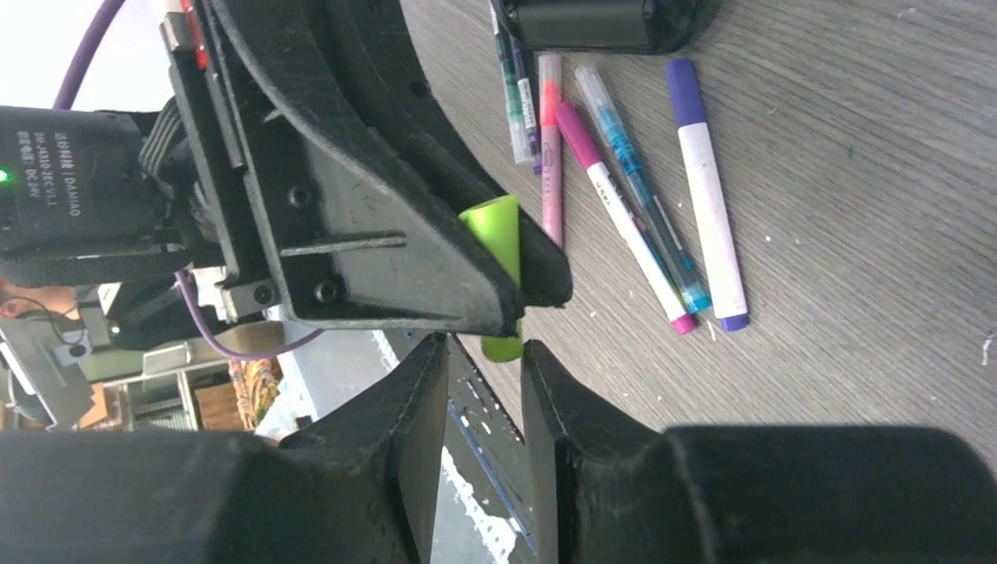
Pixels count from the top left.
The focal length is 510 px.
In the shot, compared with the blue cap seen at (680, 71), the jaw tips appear lower.
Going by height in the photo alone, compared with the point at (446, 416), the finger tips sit higher.
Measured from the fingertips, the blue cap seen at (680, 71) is 160 millimetres away.
